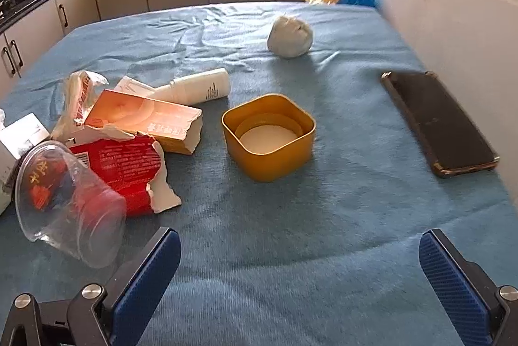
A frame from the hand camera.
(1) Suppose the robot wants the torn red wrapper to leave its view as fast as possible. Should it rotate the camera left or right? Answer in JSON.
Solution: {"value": "right"}
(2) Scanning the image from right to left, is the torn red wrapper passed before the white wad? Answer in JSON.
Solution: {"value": "no"}
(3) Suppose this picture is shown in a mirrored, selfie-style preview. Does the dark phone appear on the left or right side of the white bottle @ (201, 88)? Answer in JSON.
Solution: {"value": "left"}
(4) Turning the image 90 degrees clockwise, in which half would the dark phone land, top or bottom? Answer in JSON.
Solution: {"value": "bottom"}
